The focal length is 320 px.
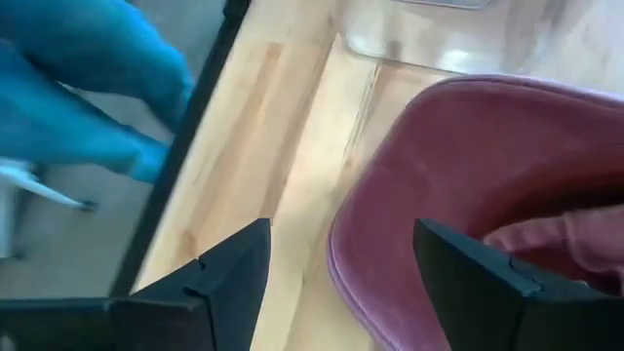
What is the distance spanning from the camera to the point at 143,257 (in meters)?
0.251

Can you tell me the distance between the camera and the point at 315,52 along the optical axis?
26.6cm

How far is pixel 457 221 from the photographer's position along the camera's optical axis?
197 mm

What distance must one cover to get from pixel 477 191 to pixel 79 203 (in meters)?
1.660

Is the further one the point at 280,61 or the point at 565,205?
the point at 280,61

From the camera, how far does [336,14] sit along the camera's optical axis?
0.272 metres

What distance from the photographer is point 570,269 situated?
0.176 meters

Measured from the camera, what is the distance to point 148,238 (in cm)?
25.6

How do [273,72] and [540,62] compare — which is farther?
[273,72]

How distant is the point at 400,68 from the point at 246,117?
0.425 ft

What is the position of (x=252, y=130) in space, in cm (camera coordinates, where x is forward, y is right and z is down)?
(26.0, -5.4, -3.8)

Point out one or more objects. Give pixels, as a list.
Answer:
- brim (342,255)

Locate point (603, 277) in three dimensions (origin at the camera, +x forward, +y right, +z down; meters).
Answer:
(0.170, 0.155, 0.055)

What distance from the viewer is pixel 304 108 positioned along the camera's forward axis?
25.3 cm

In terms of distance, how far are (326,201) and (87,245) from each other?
1.493 meters

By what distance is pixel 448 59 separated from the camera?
0.234 meters

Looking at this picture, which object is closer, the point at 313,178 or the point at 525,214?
the point at 525,214

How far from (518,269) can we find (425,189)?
0.432ft
